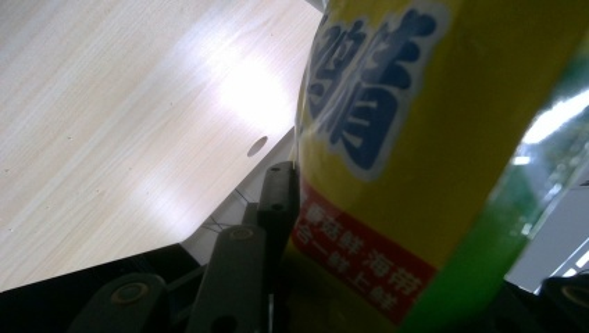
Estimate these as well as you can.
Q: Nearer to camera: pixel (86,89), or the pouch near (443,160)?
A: pouch near (443,160)
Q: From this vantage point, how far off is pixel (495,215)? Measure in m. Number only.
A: 0.05
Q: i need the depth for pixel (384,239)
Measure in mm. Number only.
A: 57
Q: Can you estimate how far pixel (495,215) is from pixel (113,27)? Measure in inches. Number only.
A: 8
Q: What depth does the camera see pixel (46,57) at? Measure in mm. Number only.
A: 153
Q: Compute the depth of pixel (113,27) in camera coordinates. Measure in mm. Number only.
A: 166
